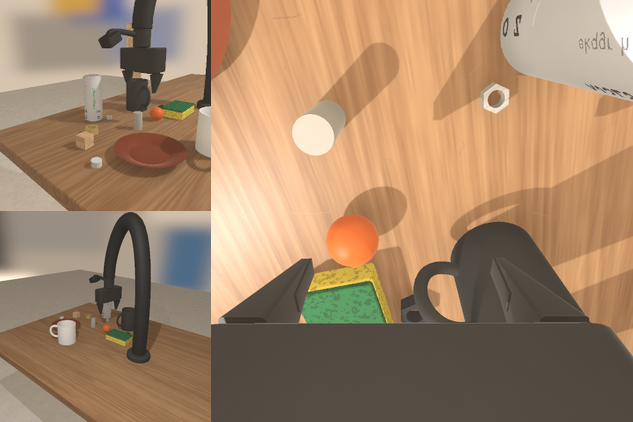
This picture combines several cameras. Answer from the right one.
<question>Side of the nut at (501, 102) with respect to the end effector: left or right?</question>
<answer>Right, no doubt.</answer>
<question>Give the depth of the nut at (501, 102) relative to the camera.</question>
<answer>Close to 20.0 centimetres.</answer>
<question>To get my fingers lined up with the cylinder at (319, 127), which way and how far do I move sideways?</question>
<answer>Something like 4.5 centimetres left.</answer>
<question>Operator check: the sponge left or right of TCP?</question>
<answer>It's left for the sponge.</answer>
